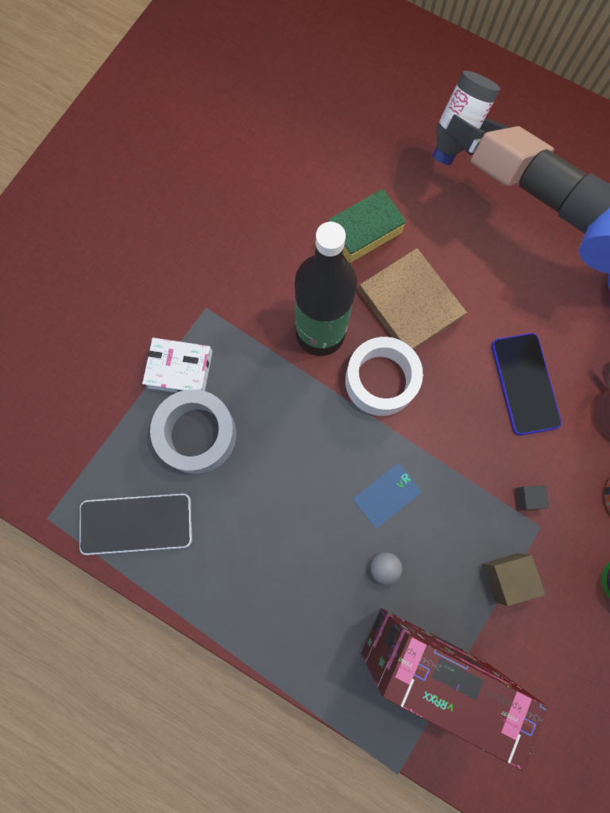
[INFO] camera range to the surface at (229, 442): 80 centimeters
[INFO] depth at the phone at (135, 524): 82 centimeters
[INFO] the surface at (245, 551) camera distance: 82 centimeters
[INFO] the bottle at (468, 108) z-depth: 73 centimeters
